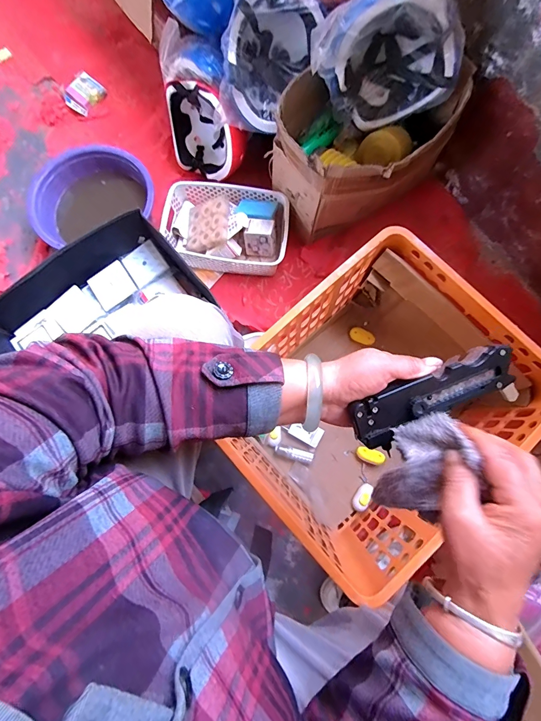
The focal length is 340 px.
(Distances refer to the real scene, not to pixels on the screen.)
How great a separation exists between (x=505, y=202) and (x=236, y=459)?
832 mm

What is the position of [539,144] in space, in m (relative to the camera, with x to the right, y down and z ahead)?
(0.511, -0.412, 0.644)

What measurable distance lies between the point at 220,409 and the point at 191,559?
118 mm

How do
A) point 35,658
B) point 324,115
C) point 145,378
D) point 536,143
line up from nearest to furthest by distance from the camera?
point 35,658
point 145,378
point 536,143
point 324,115

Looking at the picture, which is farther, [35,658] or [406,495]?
[406,495]

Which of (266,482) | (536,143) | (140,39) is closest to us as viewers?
(266,482)

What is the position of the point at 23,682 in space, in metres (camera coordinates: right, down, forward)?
(-0.102, 0.133, 0.140)

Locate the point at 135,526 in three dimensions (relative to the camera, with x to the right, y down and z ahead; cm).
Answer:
(-9.5, 11.7, 23.8)

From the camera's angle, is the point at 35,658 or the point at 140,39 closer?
the point at 35,658

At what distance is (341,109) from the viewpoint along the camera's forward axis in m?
0.688

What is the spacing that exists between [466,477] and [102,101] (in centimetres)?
129.8

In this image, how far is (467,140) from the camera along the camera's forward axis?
77.4cm

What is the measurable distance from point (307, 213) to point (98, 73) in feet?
2.893

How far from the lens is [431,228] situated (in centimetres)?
87.0

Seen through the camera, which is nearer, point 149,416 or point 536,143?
point 149,416

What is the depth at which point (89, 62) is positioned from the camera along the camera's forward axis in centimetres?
104.0

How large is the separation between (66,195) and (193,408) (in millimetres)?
875

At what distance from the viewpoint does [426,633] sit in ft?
0.795

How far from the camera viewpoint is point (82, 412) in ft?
0.813

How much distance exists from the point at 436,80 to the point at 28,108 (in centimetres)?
110.5

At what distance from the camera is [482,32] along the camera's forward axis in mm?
626

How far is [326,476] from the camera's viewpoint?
772 mm

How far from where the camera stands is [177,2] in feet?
2.174
